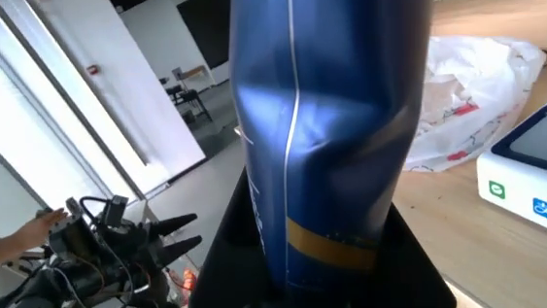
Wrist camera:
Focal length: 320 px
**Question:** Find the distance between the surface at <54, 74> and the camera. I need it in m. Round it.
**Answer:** Maybe 2.7 m.

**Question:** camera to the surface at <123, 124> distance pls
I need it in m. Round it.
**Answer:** Roughly 3.0 m from the viewpoint.

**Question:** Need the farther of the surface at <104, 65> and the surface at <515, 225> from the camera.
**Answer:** The surface at <104, 65> is the more distant one.

